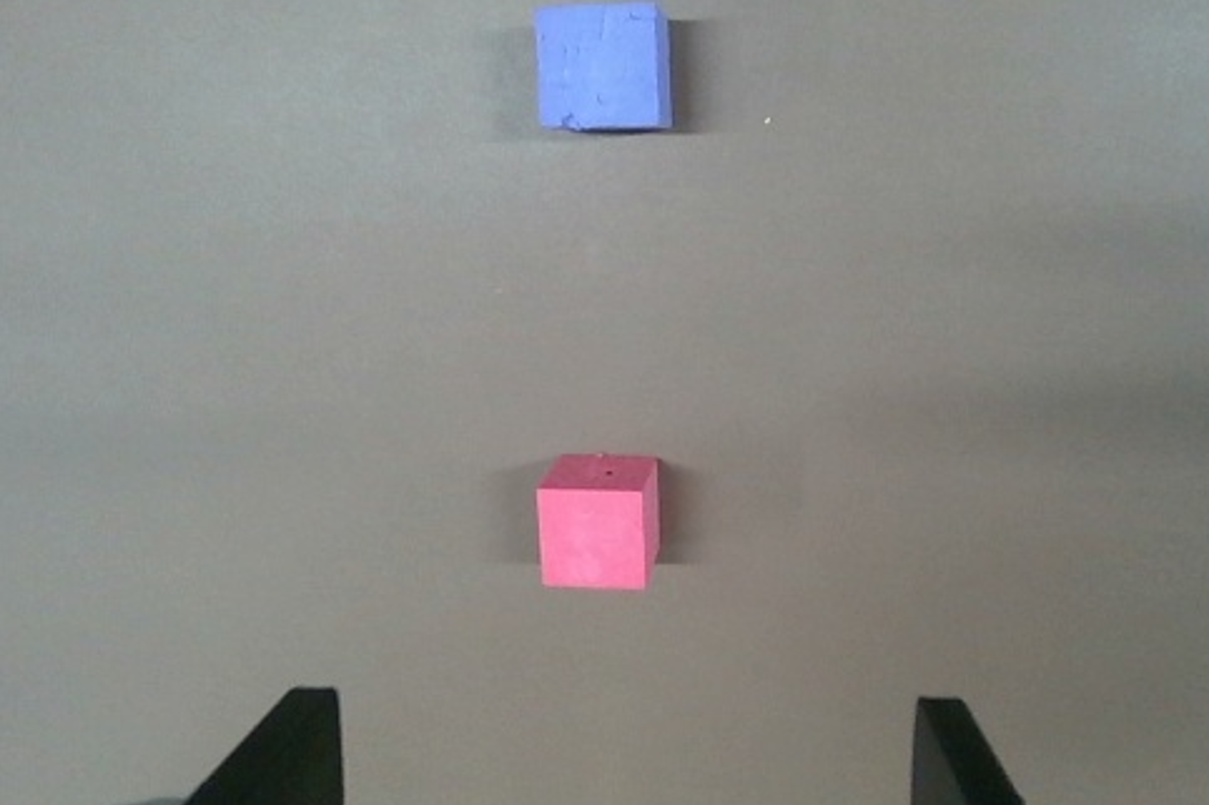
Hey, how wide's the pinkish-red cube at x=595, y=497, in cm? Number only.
6.6

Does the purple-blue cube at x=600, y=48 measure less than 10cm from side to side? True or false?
true

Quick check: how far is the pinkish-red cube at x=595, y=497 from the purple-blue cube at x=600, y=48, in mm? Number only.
235

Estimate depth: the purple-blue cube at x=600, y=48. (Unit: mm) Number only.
478

